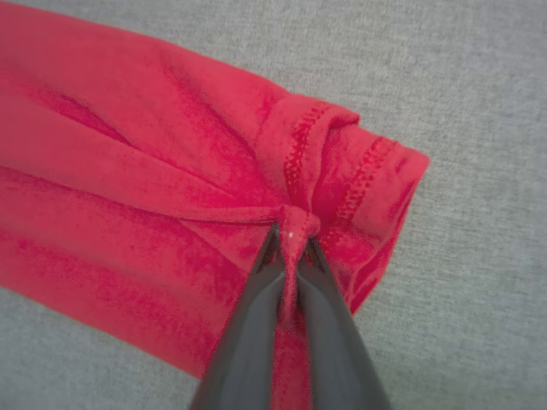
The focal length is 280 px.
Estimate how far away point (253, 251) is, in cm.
10.4
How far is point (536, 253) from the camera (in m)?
0.097
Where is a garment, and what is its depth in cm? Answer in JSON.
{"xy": [119, 157], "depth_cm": 11.4}
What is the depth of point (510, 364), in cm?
9.5
